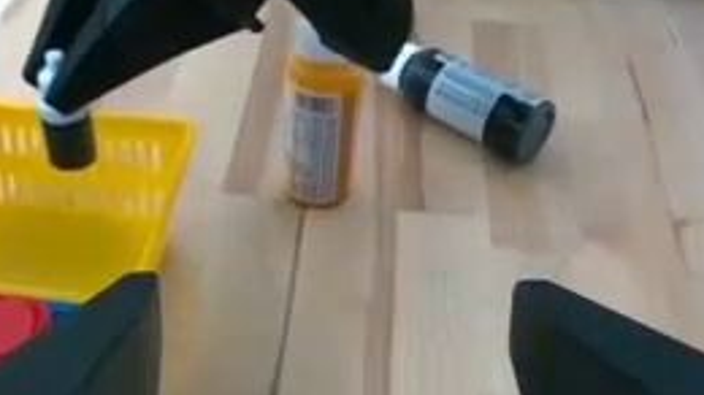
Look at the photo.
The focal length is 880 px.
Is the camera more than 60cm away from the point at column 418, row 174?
No
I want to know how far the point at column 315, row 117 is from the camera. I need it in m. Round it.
0.40
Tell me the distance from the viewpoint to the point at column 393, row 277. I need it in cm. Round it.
40
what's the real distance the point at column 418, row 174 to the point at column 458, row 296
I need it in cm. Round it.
8
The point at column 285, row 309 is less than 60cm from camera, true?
Yes
